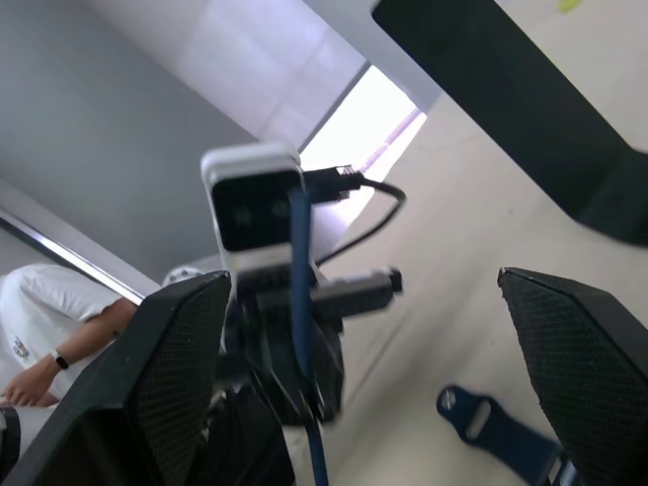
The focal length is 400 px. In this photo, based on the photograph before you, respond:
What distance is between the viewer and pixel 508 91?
0.671 feet

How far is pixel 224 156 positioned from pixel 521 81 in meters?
0.16

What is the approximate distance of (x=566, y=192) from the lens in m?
0.22

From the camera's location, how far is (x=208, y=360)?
86 mm

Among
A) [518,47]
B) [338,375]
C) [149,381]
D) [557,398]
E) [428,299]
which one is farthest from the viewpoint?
[428,299]

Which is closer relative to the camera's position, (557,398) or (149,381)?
(149,381)

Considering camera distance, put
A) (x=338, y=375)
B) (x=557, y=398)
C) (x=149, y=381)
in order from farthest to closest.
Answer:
(x=338, y=375), (x=557, y=398), (x=149, y=381)

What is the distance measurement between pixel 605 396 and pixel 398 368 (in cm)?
25.5

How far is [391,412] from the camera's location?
0.28 meters

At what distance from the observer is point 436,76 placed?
197 millimetres

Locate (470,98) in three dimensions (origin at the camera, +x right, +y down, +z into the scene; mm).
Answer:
(75, -73, 202)

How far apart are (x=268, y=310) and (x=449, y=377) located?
0.14m

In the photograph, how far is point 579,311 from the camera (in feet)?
0.23

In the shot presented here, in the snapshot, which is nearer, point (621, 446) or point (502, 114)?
point (621, 446)

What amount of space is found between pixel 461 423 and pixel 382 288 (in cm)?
9.5

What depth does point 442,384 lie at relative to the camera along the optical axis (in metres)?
0.26

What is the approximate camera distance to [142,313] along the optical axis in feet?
0.23

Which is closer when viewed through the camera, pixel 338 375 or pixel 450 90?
pixel 338 375

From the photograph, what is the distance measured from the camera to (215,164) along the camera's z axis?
0.610 ft

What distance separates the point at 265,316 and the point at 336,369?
43 mm

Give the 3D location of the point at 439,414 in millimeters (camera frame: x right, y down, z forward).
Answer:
(71, 105, 242)

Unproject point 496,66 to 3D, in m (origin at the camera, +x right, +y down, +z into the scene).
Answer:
(0.088, -0.089, 0.200)

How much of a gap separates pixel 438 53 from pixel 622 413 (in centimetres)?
17.8
